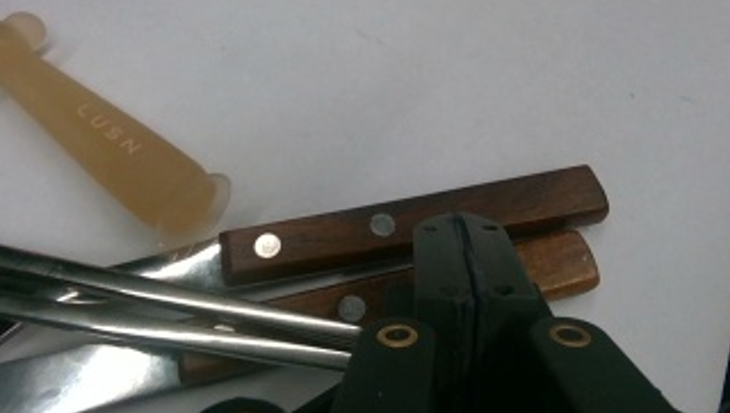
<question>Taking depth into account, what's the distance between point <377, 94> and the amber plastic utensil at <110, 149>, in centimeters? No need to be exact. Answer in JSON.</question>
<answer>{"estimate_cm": 7}</answer>
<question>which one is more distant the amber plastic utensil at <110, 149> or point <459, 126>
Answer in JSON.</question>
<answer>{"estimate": "point <459, 126>"}</answer>
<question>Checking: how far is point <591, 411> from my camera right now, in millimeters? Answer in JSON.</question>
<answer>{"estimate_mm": 53}</answer>
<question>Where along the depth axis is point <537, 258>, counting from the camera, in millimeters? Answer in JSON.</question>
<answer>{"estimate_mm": 114}</answer>
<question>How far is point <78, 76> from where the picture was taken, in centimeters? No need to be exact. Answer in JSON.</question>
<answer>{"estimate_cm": 15}</answer>
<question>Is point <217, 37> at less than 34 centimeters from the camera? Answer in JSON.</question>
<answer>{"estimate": true}</answer>
